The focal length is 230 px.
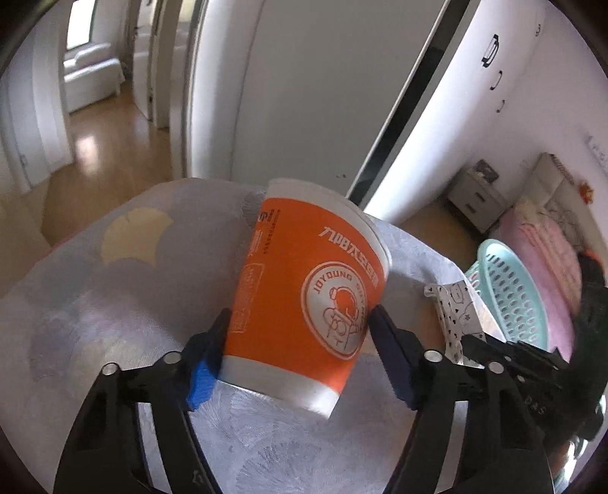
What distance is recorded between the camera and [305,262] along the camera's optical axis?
0.10m

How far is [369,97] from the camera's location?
0.41 metres

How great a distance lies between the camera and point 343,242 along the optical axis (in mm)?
104

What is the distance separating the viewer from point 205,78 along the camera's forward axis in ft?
1.82

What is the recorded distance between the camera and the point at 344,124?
49.0 cm

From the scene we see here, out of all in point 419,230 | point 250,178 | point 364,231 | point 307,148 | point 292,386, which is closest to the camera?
point 292,386

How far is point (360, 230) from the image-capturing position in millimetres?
112

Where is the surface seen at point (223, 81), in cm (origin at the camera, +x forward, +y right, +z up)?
(61.1, -27.6, 58.0)

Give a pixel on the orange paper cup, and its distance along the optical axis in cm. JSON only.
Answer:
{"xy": [304, 304], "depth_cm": 9.0}

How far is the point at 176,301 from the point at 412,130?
49.1 cm

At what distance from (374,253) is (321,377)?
2.58 inches

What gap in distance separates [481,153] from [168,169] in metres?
2.71

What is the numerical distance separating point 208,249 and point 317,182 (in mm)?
548

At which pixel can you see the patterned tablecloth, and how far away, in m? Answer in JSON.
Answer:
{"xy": [113, 304], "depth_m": 0.098}

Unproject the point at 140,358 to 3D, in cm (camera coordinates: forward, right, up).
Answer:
(9.1, -8.6, -5.6)

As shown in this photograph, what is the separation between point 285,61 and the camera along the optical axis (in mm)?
513

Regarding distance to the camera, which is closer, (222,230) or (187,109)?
(222,230)

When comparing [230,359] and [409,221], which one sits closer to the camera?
[230,359]

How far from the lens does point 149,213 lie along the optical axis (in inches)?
5.24
